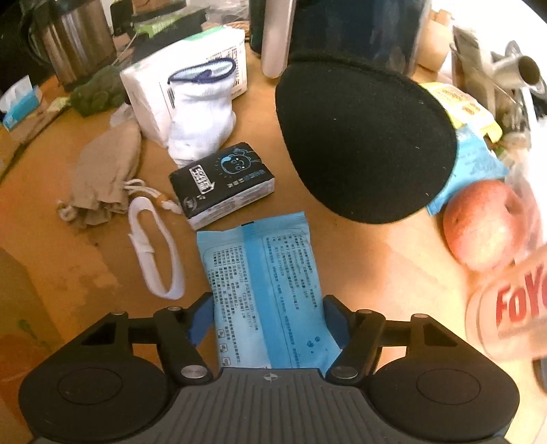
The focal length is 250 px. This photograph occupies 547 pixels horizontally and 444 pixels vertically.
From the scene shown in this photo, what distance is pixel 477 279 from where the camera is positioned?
166mm

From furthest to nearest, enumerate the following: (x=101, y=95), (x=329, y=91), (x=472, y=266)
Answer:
(x=101, y=95), (x=472, y=266), (x=329, y=91)

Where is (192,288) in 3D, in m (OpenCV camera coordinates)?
(-0.054, 0.035, 0.173)

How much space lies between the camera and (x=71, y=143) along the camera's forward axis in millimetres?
265

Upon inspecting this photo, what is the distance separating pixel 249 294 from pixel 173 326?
57 mm

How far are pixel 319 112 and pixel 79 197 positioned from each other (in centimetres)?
21.7

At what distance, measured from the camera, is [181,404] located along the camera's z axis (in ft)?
0.148

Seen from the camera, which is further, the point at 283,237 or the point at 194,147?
the point at 194,147

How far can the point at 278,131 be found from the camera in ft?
0.808

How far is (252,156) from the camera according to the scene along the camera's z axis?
0.194 m

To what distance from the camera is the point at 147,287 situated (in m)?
0.175

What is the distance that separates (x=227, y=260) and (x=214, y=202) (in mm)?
52

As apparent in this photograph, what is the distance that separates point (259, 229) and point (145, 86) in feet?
0.519

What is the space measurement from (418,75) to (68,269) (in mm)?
576

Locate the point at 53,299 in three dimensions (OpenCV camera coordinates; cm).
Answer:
(-19.8, 5.7, 16.8)

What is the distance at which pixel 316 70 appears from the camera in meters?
0.134

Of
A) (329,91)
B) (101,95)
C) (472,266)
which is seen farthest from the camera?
(101,95)

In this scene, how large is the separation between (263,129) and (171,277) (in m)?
0.170

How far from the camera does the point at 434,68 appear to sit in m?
0.344

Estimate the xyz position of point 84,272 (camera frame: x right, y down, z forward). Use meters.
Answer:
(-0.162, 0.030, 0.181)

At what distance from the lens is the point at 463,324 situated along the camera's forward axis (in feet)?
0.503

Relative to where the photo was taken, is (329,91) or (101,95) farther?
(101,95)

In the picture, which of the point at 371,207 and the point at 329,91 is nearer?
the point at 329,91
